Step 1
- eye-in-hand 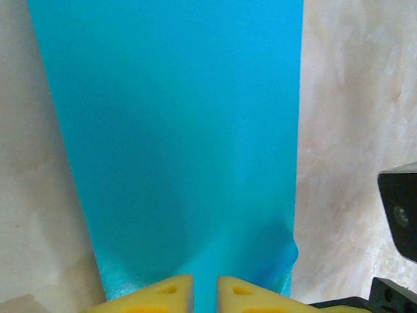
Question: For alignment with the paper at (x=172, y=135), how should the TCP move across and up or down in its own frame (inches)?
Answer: Left 0.4 inches; up 1.8 inches.

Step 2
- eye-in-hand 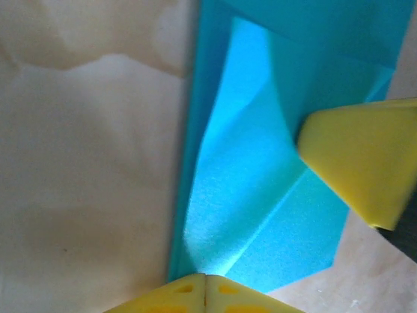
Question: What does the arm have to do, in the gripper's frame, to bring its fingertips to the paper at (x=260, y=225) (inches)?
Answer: Right 0.8 inches; up 0.5 inches; forward 0.7 inches.

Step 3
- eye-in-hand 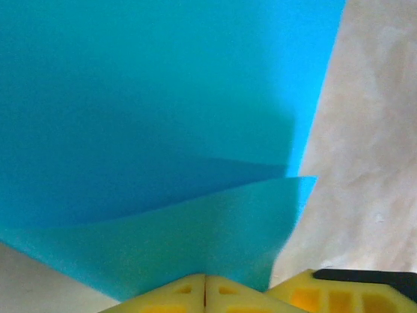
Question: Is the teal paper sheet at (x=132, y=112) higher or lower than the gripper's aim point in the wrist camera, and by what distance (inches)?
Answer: Up 2.3 inches.

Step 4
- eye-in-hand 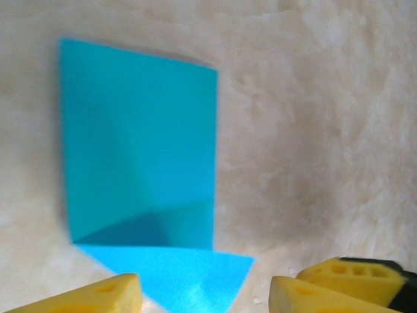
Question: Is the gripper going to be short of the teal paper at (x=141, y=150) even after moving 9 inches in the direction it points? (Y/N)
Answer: N.

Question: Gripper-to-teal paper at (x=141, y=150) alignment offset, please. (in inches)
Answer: Left 1.5 inches; up 0.5 inches.

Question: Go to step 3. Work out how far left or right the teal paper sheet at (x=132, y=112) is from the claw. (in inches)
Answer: Left 0.6 inches.

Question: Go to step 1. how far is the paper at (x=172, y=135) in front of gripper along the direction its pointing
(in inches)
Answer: About 0.7 inches.

